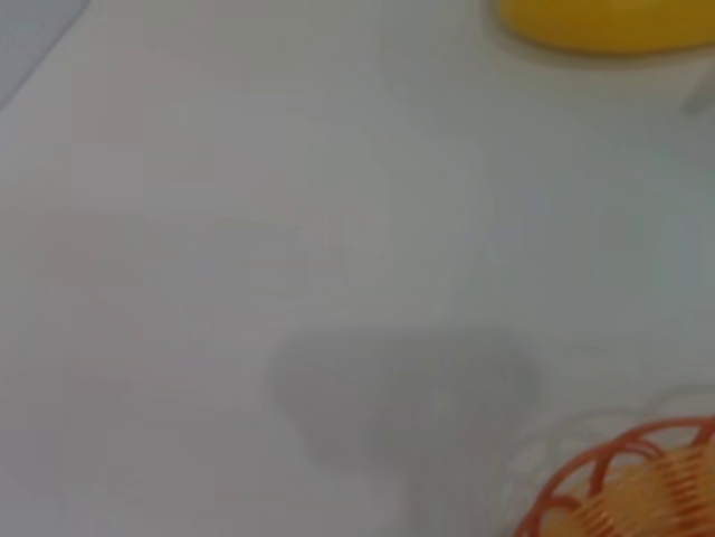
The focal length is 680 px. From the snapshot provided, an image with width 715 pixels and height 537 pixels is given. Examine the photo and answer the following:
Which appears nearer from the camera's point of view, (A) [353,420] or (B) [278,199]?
(A) [353,420]

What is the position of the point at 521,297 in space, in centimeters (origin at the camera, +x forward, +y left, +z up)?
(29.0, -7.3, -1.1)

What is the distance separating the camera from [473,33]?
1.264 feet

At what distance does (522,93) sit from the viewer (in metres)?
0.354

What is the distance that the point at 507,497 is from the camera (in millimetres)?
247

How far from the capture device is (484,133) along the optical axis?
1.124 ft

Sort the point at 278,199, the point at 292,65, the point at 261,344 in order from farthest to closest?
the point at 292,65, the point at 278,199, the point at 261,344

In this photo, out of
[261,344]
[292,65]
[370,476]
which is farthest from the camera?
[292,65]

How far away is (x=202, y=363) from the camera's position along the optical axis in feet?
0.970

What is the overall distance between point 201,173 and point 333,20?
0.430 feet

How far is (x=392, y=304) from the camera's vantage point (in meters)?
0.297

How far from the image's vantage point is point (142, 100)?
397mm

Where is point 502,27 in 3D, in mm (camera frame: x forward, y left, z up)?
(384, -85, 137)

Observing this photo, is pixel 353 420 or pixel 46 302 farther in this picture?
pixel 46 302

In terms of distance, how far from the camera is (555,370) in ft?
0.884

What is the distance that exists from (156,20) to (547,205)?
0.914 feet

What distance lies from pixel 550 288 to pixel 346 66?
17.8 centimetres

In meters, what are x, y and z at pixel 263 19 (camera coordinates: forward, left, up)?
(0.421, 0.053, 0.155)

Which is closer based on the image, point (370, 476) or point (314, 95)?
point (370, 476)

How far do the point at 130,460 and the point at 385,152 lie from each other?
0.187m

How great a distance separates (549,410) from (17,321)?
24.2 centimetres

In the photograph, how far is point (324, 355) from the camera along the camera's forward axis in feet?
0.948

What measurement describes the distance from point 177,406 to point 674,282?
21.2cm
